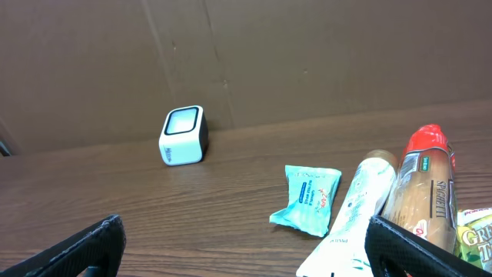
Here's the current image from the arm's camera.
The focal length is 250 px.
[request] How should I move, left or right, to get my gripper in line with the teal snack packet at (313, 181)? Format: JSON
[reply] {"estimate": "right"}
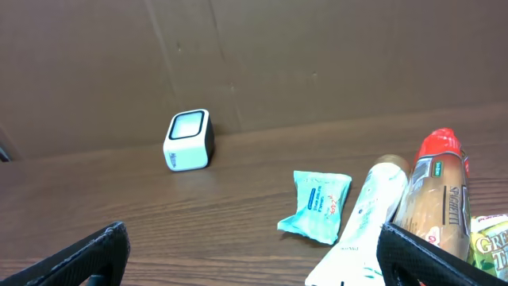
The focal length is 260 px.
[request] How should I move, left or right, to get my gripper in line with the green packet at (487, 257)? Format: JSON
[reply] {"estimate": "right"}
